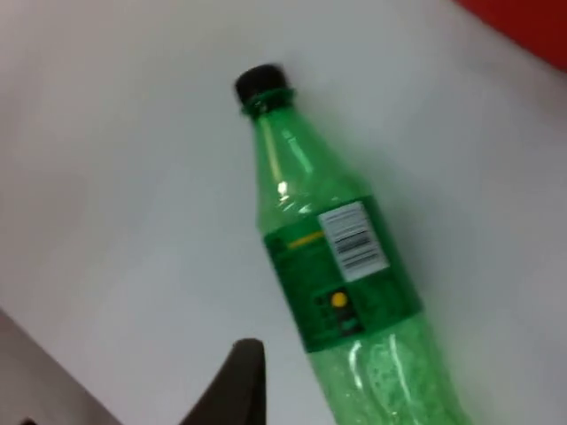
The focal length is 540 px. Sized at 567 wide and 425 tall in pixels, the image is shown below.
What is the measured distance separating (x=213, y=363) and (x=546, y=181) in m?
0.21

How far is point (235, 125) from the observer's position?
1.051 ft

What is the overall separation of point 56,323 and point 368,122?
225 mm

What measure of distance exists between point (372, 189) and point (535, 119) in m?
0.09

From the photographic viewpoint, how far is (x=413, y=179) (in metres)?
0.29

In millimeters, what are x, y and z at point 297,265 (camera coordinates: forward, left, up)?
(250, -7, -17)

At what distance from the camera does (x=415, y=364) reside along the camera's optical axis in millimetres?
250

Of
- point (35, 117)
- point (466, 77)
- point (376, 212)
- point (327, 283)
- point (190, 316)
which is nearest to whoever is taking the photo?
point (327, 283)

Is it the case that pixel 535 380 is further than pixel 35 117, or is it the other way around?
pixel 35 117

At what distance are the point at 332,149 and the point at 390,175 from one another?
3.6cm

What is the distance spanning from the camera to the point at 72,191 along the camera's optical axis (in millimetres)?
341

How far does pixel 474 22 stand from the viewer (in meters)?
0.29

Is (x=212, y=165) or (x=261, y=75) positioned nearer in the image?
(x=261, y=75)

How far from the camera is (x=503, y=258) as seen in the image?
28.3cm

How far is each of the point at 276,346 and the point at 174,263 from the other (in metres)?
0.08

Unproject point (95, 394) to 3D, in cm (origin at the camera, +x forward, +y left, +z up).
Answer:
(32.9, 11.3, -10.1)

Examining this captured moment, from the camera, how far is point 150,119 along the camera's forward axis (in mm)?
333

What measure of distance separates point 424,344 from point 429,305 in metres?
0.04

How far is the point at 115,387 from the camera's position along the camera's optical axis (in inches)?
12.84

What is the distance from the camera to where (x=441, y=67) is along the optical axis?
29.6 centimetres

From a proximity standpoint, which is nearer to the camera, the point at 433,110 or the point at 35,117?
the point at 433,110

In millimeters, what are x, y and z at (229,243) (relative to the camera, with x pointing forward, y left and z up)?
(316, 31, -9)

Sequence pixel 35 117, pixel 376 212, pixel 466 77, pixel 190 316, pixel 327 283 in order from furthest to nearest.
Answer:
pixel 35 117
pixel 190 316
pixel 466 77
pixel 376 212
pixel 327 283
